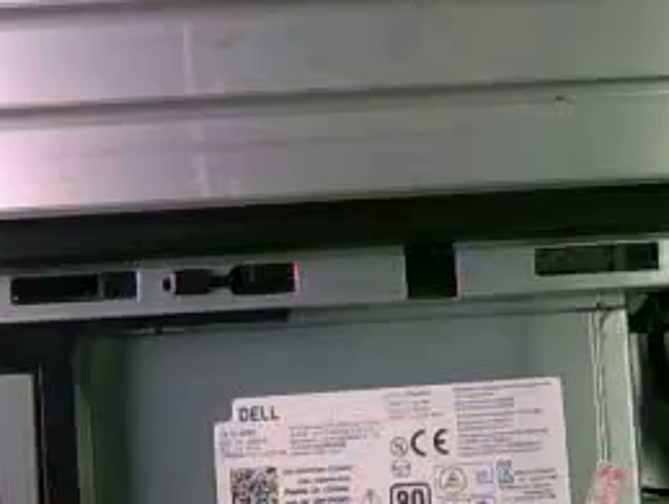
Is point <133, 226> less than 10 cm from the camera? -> No.
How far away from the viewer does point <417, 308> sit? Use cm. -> 22.5 cm.
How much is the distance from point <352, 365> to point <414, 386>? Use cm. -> 1.4 cm.
